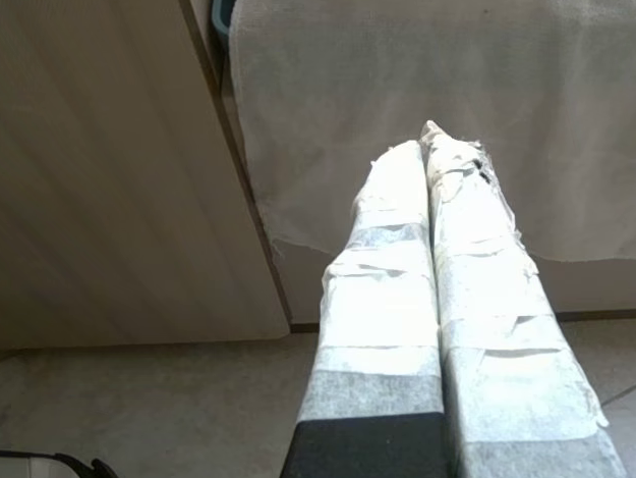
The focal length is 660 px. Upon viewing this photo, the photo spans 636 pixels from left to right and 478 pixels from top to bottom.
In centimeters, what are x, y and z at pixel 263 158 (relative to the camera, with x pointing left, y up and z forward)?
(3.5, 5.2, 41.8)

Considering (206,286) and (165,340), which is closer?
(206,286)

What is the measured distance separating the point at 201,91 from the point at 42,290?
0.316m

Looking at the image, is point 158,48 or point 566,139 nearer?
point 158,48

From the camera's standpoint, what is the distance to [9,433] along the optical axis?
0.731m

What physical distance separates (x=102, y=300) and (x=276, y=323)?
163mm

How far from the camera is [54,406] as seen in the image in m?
0.739

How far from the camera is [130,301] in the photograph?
611 mm

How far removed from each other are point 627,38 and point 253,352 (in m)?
0.530

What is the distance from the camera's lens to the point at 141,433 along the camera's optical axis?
716mm

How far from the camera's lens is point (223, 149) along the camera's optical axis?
1.319 ft

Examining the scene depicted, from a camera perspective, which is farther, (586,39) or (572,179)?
(572,179)

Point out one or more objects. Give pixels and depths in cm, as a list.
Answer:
- white cloth (635, 108): 37.0 cm

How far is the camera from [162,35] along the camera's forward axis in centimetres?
31.9

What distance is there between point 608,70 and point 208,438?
0.543 m

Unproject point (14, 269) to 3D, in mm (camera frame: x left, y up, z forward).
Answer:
(244, -24, 550)

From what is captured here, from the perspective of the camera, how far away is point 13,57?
0.335 meters

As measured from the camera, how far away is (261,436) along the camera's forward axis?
70.1 centimetres
